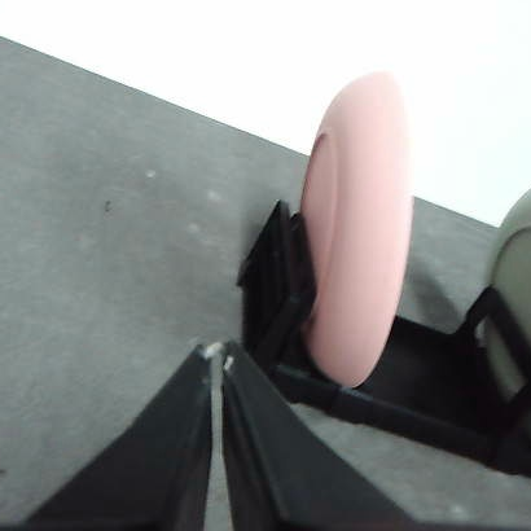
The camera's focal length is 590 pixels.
how much further does the gripper need to advance to be level with the pink plate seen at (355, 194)
Roughly is fine. Reply in plain English. 18 centimeters in the pointing direction.
So if I just push forward from here, do I pass within 4 centimeters of the pink plate? (Y/N) N
